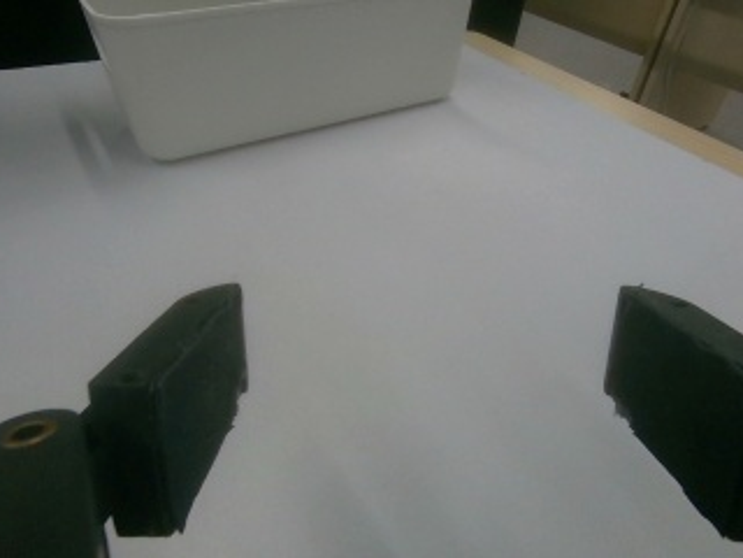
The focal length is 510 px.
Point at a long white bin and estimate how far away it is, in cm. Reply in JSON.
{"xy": [235, 73], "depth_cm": 32.3}
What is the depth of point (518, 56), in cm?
55.6
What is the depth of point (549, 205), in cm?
32.4
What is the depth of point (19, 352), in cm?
22.2
